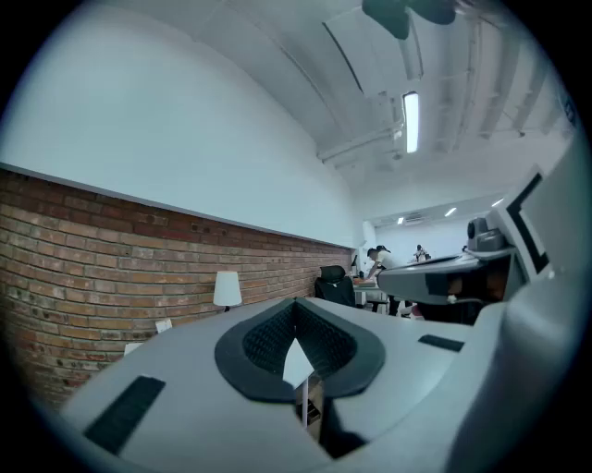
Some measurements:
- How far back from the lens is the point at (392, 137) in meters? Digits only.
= 1.53
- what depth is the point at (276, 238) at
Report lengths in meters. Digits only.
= 1.24
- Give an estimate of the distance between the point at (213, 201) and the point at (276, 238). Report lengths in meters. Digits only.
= 0.66
